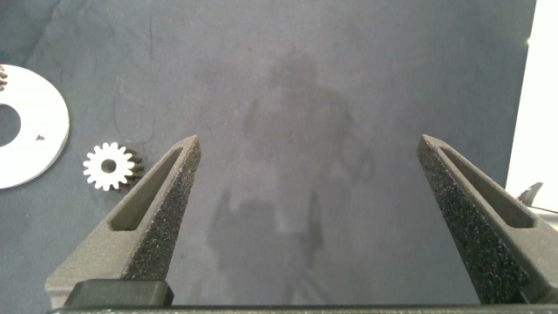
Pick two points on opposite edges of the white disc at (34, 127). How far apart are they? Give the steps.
Real size ~ 11.7 cm
Edge pixels: (34, 73), (34, 177)
Size in the image = 177 - 73 = 104 px
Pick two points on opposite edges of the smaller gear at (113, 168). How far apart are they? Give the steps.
Real size ~ 5.0 cm
Edge pixels: (111, 143), (115, 189)
Size in the image = sqrt((115 - 111)**2 + (189 - 143)**2) = 46 px
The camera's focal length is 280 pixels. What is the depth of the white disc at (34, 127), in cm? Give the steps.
Distance = focal length * real size / size in the image = 280 * 11.7 / 104 = 31.5 cm
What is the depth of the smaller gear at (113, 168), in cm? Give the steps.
Distance = focal length * real size / size in the image = 280 * 5.0 / 46 = 30.4 cm
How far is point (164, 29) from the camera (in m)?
0.35
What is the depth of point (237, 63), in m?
0.36
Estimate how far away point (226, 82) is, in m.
0.35
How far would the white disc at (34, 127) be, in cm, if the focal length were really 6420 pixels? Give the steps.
Distance = focal length * real size / size in the image = 6420 * 11.7 / 104 = 722.2 cm
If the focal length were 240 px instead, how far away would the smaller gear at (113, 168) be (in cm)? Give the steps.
Distance = focal length * real size / size in the image = 240 * 5.0 / 46 = 26.1 cm
